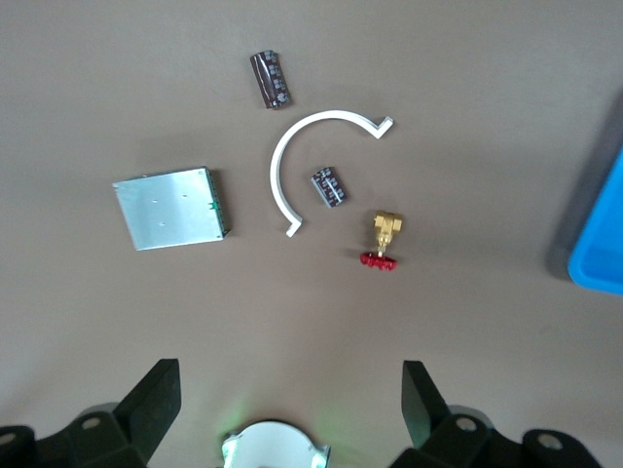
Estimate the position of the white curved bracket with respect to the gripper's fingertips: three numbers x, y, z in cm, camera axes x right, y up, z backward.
(8.6, 19.1, -29.1)
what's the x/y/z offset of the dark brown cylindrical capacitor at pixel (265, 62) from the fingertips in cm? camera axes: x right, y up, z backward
(-4.7, 26.5, -27.1)
